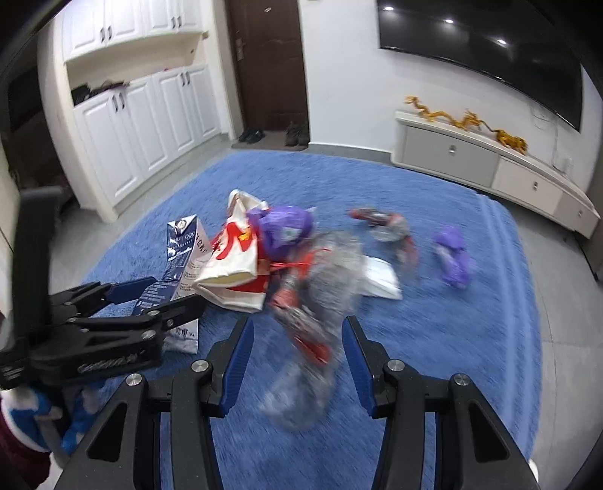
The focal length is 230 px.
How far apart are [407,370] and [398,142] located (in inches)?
51.91

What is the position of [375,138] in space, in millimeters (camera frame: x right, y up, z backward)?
(514, 828, -1330)

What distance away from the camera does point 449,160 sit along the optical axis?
38.64 inches

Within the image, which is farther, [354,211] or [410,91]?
[410,91]

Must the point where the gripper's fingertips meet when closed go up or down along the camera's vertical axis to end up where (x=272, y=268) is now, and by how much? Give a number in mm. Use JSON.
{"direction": "up", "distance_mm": 31}

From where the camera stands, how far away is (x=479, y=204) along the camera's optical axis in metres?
0.28

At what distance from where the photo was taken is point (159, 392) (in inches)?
2.47

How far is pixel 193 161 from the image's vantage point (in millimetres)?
1816

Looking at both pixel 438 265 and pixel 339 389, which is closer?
pixel 339 389

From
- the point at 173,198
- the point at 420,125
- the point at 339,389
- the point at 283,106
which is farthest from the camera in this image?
the point at 283,106

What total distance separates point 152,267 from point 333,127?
5.051ft

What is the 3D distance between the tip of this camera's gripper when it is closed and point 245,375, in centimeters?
7.2

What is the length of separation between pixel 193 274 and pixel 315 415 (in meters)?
0.15

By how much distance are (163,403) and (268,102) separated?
2479 millimetres

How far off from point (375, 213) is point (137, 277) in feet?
0.99

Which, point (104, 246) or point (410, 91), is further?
point (104, 246)

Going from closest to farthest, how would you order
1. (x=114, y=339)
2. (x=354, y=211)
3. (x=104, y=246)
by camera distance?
(x=114, y=339), (x=354, y=211), (x=104, y=246)

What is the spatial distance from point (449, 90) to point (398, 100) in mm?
350

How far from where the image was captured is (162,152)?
1521 mm

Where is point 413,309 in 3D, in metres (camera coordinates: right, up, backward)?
(0.102, -0.042, -0.185)

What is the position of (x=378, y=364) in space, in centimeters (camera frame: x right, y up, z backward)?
(3.0, -3.9, -7.8)

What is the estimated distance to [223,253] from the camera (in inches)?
8.09

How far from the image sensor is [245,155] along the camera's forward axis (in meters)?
0.46

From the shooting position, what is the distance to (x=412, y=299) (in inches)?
7.54

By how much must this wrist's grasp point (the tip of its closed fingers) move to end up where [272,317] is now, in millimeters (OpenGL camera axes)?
(-23, -11, -65)

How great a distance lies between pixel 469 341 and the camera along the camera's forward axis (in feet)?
0.50

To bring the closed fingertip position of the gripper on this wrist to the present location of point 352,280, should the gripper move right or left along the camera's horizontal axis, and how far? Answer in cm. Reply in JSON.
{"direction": "right", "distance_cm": 4.2}
